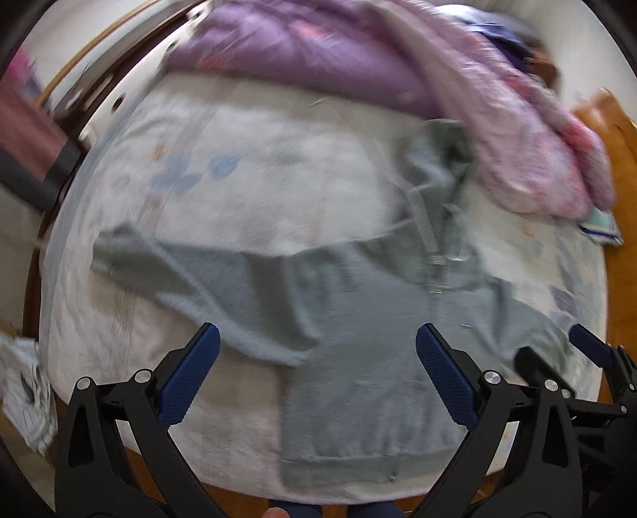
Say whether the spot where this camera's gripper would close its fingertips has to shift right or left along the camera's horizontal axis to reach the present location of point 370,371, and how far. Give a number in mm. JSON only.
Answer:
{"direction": "right", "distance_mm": 82}

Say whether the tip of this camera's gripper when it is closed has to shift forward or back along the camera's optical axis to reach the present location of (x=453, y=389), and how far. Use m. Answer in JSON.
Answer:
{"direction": "back", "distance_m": 0.054}

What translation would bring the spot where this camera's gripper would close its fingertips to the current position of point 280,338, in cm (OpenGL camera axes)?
(-4.7, -7.7, -19.2)

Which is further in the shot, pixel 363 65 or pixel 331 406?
pixel 363 65

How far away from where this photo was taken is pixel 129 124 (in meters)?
0.372

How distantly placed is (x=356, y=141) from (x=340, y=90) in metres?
0.167

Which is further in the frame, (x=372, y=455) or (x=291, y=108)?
(x=291, y=108)

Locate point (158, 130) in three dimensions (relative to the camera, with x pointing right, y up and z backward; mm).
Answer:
(-326, 265, -379)

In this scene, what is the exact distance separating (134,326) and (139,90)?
59.1 cm

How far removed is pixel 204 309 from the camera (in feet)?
1.040

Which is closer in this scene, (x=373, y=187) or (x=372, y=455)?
(x=372, y=455)

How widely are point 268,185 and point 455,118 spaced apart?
0.466 meters

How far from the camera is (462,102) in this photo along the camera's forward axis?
41.3 cm

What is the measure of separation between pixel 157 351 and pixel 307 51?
2.177 feet

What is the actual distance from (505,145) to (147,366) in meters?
0.865

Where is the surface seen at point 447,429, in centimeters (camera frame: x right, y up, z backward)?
(23.5, -30.5, -30.4)

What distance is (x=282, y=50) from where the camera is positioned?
16.16 inches

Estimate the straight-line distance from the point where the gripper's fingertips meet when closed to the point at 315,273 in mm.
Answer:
223

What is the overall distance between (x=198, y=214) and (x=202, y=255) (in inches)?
2.75

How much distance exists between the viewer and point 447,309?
0.364 meters

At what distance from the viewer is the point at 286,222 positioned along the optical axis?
369mm

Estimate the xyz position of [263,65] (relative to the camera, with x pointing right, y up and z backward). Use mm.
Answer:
(-121, 450, -435)

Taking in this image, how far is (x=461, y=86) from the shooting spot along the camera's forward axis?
39.7 cm

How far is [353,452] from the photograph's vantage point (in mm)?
282

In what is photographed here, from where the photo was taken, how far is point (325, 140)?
423 mm
